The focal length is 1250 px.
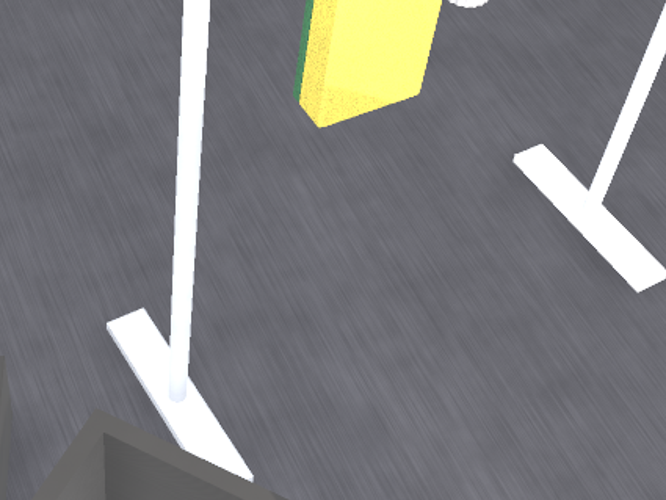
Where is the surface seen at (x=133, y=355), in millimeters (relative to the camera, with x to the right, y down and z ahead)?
(-142, 75, 889)

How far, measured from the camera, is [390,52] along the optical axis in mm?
677

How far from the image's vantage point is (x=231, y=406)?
886 mm

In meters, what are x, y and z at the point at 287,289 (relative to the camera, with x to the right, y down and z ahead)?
(-0.035, 0.030, 0.960)

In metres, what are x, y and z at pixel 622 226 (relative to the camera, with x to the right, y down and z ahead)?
(0.235, -0.019, 1.029)

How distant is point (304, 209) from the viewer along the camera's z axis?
1.015 m

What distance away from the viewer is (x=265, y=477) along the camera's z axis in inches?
33.59

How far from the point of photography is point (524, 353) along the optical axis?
3.112ft

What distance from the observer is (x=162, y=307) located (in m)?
0.934

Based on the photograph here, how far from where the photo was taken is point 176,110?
107.1 cm

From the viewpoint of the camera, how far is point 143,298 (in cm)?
93.8

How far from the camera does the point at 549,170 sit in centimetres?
106.1
